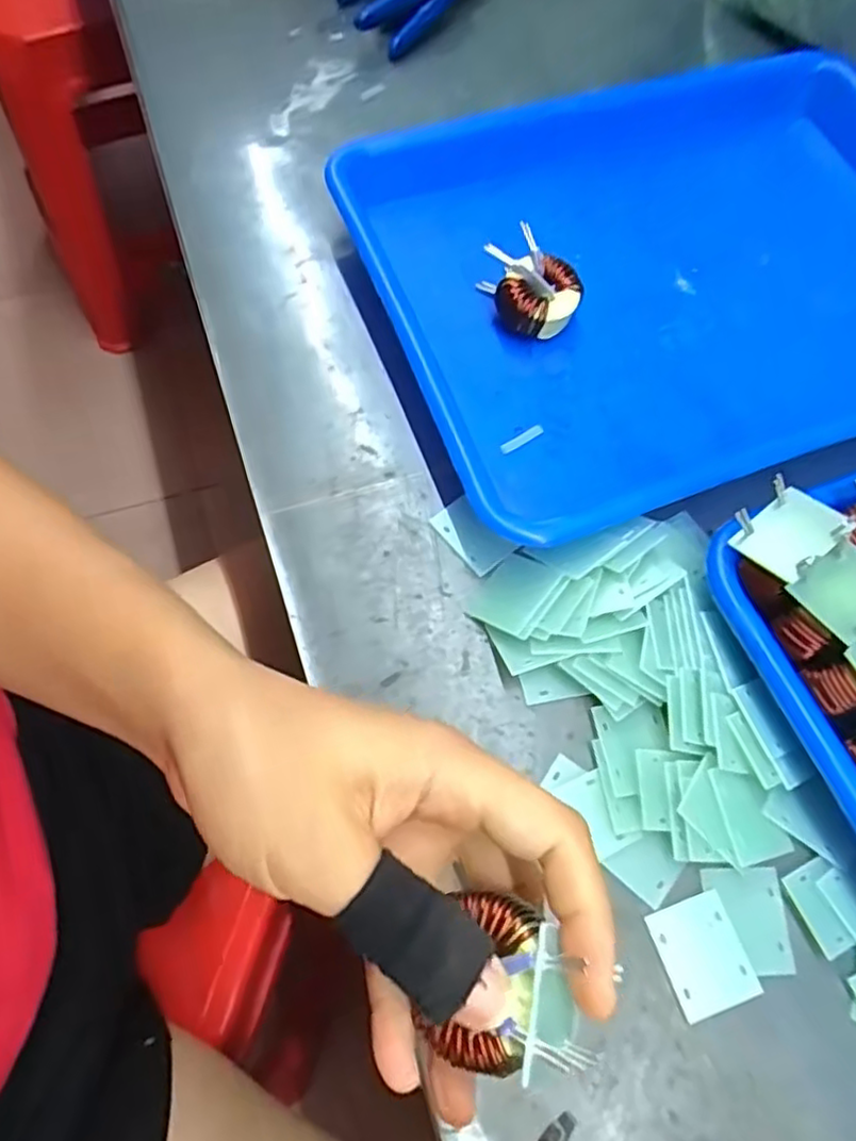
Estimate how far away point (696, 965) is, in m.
0.241
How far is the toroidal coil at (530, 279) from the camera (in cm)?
34.2
